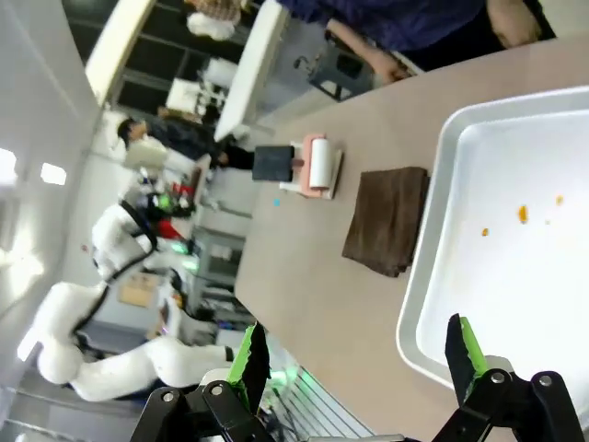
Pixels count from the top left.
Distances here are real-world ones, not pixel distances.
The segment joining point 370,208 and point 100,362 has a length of 762 millimeters.
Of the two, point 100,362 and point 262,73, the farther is point 262,73.
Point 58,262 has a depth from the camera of 4655 millimeters.
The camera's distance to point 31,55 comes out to 1859 millimeters.
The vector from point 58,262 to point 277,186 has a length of 5330 millimeters.
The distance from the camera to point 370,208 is 563 millimeters.
